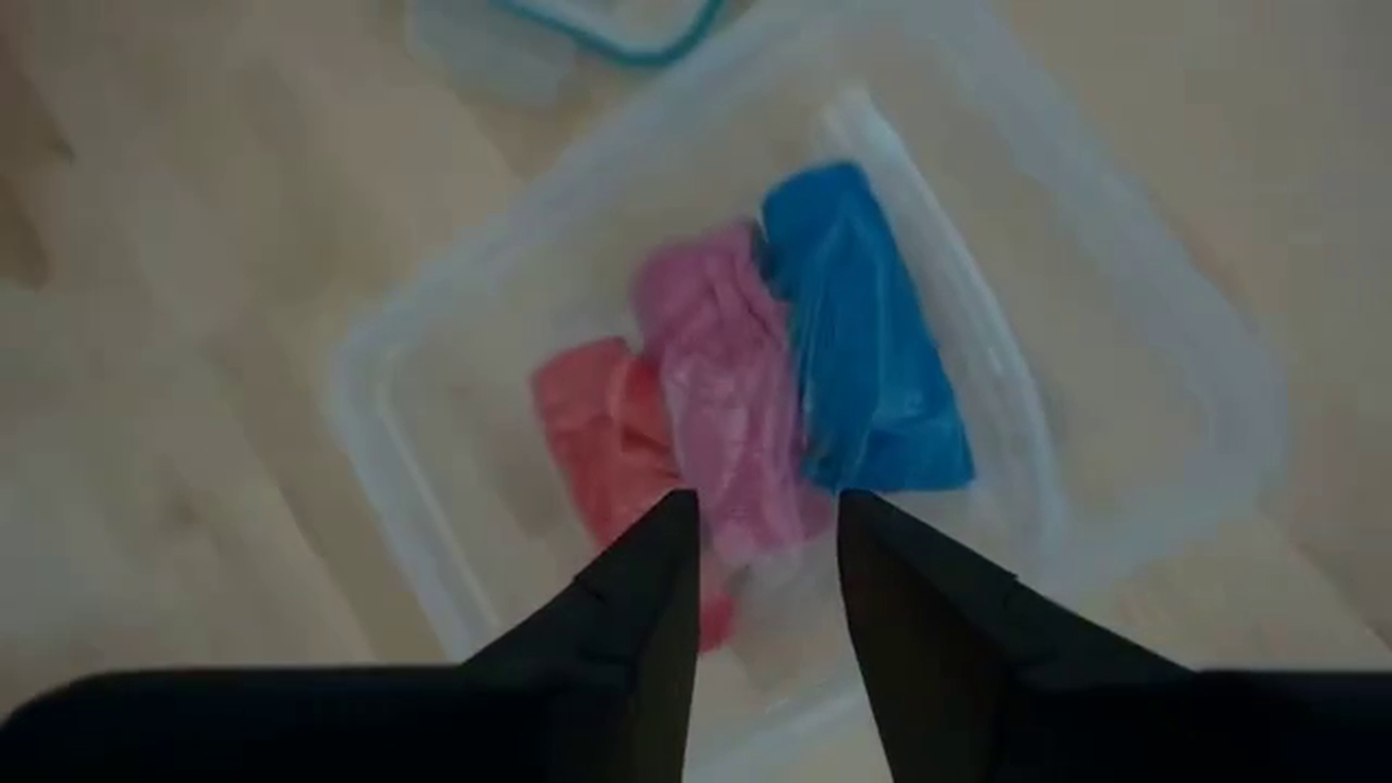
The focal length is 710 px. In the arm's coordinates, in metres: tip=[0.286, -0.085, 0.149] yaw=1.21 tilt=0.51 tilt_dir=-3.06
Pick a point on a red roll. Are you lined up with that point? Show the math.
Red roll: pixel (610, 425)
Spot straight below the gripper: (819, 491)
Error right in the picture: about -0.067 m
Error up in the picture: about 0.021 m
Picture right, in the arm's axes = (cos(yaw), sin(yaw)) = (cos(1.21), sin(1.21)) = (0.353, 0.936)
Picture up, in the arm's axes = (-sin(yaw), cos(yaw)) = (-0.936, 0.353)
Move = error right * picture right + error up * picture up = -0.067 * (0.353, 0.936) + 0.021 * (-0.936, 0.353) = (-0.043, -0.055) m
Target = tip + move = (0.286, -0.085) + (-0.043, -0.055) = (0.243, -0.140) m
Distance to move = sqrt((-0.043)^2 + (-0.055)^2) = 0.070 m
Lined up (within 0.02 m)? 0.070 >= 0.02, so no
